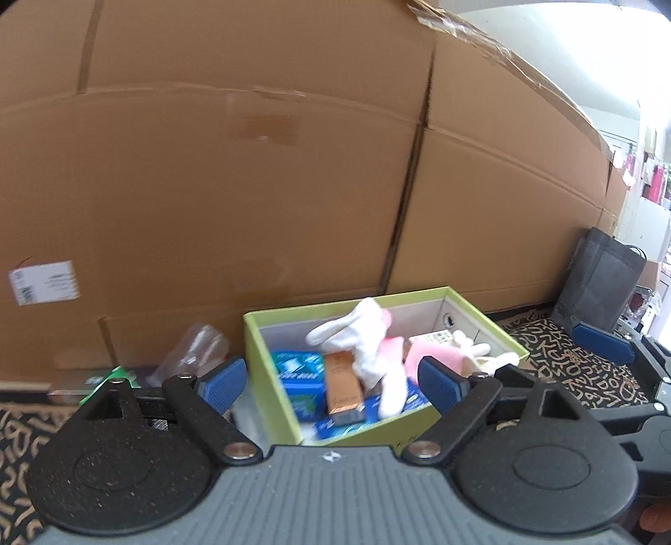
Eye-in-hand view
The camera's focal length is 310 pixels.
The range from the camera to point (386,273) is 15.2 in.
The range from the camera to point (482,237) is 16.3 in.
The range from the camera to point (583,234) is 21.7 in.
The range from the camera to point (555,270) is 22.2 in.
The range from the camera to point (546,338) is 19.8 in.
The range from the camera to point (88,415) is 2.4 in.
